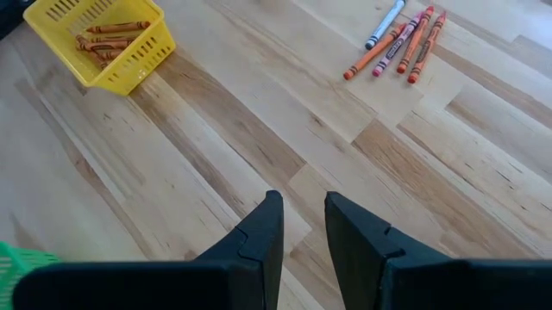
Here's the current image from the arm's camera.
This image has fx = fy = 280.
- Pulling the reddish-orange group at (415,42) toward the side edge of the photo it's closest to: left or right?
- right
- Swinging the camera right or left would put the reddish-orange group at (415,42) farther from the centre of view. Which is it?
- left
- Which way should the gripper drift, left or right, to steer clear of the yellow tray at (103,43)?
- right
